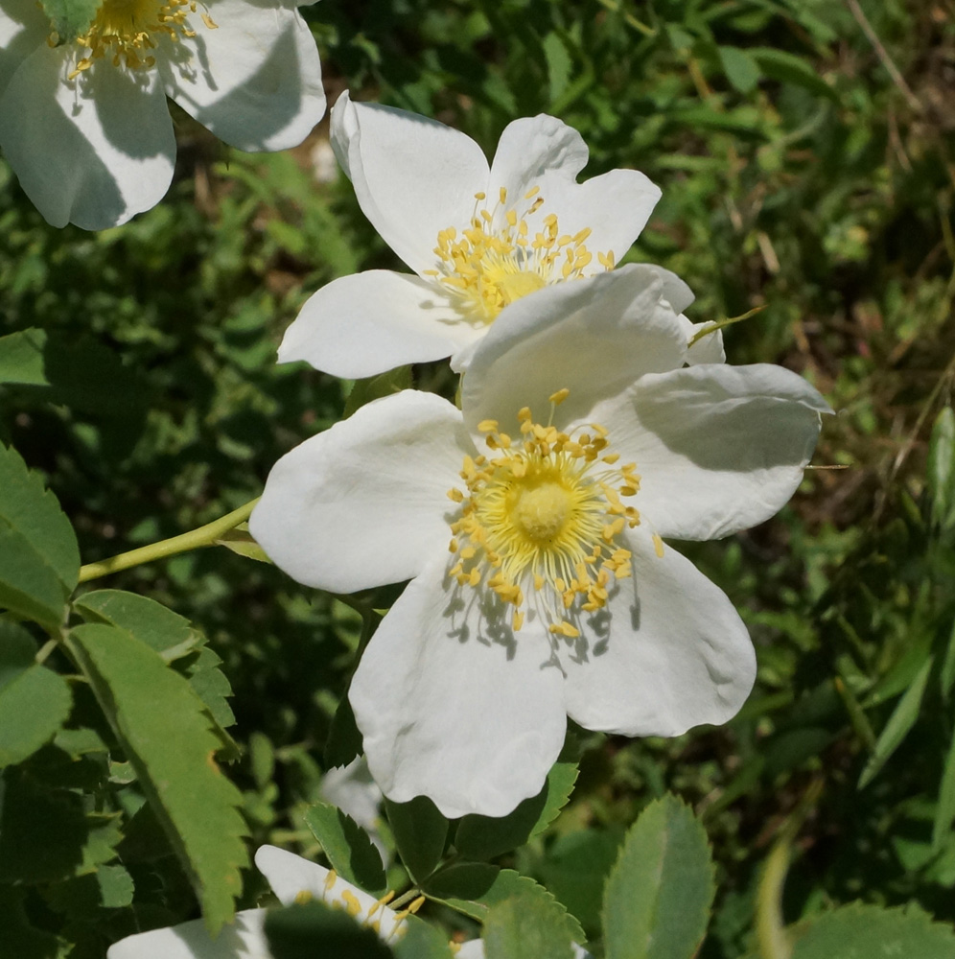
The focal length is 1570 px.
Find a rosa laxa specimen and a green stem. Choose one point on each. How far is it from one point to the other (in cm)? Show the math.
Rosa laxa specimen: pixel (542, 539), depth ~ 14.9 cm
Green stem: pixel (170, 545), depth ~ 14.0 cm
Gap across the image ~ 3.4 cm
Depth gap = 14.9 - 14.0 = 0.9 cm
Total distance = sqrt(gap across the image**2 + depth gap**2) = sqrt(3.4**2 + 0.9**2) = 3.5 cm
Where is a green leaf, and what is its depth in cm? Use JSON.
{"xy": [171, 760], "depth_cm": 11.7}
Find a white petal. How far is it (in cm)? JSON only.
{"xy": [457, 700], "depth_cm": 14.1}
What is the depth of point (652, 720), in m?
0.14
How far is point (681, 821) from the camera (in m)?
0.13
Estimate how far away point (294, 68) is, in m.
0.15
